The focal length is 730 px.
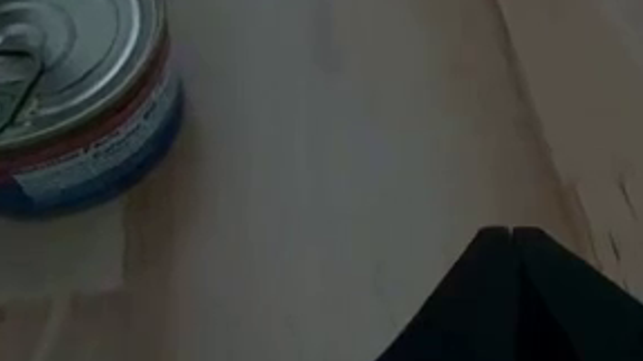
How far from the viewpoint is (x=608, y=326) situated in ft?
0.231

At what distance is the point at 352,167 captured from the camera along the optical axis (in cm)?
24.2

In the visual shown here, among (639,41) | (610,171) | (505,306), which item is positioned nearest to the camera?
(505,306)

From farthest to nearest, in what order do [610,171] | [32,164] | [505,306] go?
[610,171] > [32,164] > [505,306]

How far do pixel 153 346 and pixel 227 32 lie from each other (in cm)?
11.8

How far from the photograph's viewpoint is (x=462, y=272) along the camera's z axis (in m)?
0.087

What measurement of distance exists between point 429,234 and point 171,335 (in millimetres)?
79

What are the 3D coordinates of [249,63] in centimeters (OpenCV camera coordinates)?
(-2.5, -4.2, 26.8)

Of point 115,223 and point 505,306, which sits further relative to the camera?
point 115,223

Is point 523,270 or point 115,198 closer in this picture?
point 523,270

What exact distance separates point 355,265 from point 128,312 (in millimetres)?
65

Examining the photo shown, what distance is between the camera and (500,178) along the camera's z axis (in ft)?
0.775

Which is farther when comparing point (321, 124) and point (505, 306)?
point (321, 124)

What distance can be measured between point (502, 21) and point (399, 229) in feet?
0.324

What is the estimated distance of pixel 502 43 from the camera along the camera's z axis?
10.48 inches

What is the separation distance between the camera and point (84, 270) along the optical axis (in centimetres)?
23.0

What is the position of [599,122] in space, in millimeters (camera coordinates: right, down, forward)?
(98, -20, 245)

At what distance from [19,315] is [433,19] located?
16.8 centimetres

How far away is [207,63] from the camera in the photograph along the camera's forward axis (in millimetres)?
269

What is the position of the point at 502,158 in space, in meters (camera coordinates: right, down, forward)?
(0.061, -0.007, 0.240)

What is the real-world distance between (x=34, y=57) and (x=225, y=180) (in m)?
0.065

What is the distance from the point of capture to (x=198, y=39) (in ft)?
0.904

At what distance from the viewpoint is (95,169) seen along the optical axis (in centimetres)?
22.5
